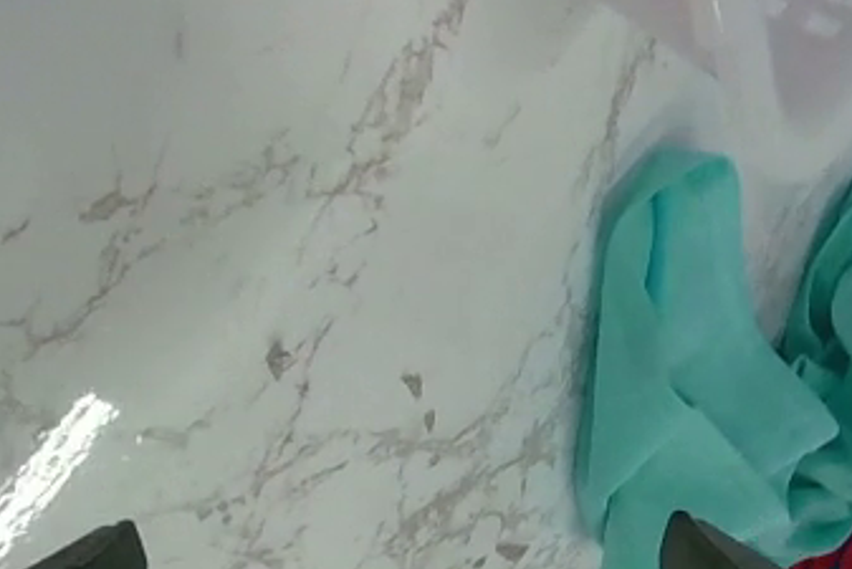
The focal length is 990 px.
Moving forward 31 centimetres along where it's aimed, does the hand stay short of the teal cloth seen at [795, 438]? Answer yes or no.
no
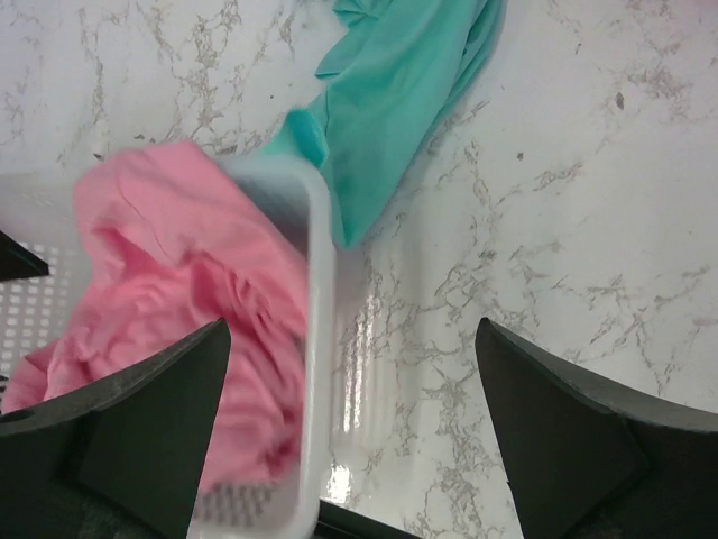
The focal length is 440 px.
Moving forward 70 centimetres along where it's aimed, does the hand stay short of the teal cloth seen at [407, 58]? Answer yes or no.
no
